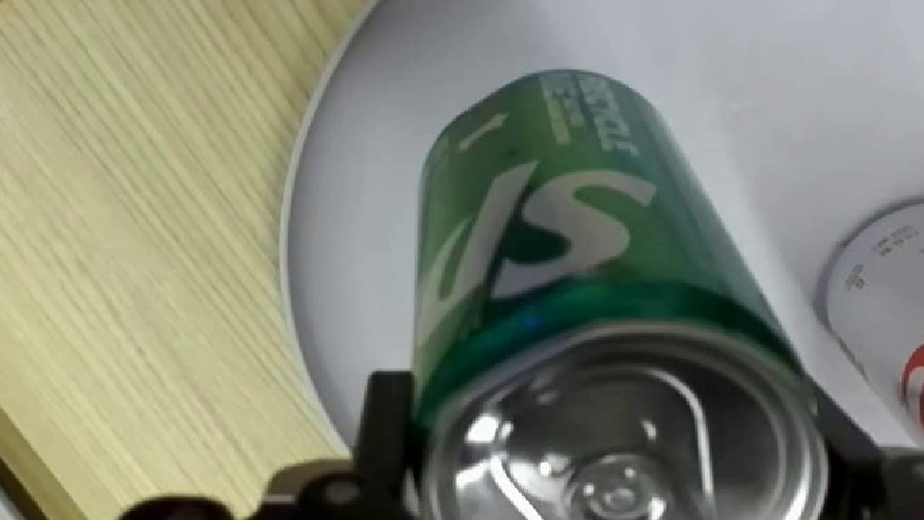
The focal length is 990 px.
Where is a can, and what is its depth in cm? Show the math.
Location: (624, 470)
Edges: (426, 449), (750, 276)
Size in pixels = sqrt((750 - 426)^2 + (449 - 276)^2) = 367 px
Physical size ≈ 5.3 cm
Distance = focal length * physical size / size in pixels = 990 * 5.3 / 367 = 14.3 cm
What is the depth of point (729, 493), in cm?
13.9
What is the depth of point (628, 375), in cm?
13.4
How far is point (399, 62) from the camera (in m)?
0.288
